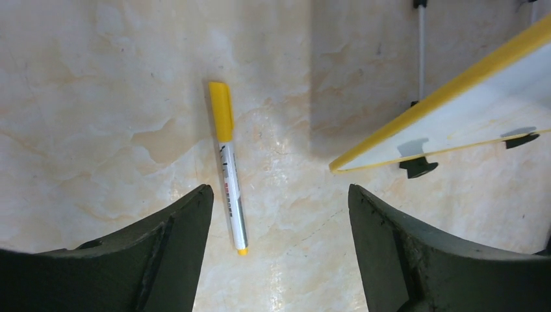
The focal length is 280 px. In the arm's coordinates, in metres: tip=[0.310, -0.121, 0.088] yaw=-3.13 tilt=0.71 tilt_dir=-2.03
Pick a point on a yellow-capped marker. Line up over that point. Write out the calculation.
Yellow-capped marker: pixel (229, 169)
Going straight down, the gripper lands at: (243, 157)
Offset right in the image ≈ -0.014 m
Offset up in the image ≈ -0.005 m
Image right, in the arm's axes = (cos(yaw), sin(yaw)) = (cos(-3.13), sin(-3.13)) = (-1.000, -0.012)
Image up, in the arm's axes = (-sin(yaw), cos(yaw)) = (0.012, -1.000)
Move = offset right * image right + offset up * image up = -0.014 * (-1.000, -0.012) + (-0.005) * (0.012, -1.000) = (0.014, 0.005) m
New position = tip + move = (0.310, -0.121) + (0.014, 0.005) = (0.324, -0.116) m
Length of the move = sqrt(0.014^2 + 0.005^2) = 0.015 m
Lined up before the move (within 0.02 m)? 0.015 < 0.02, so yes
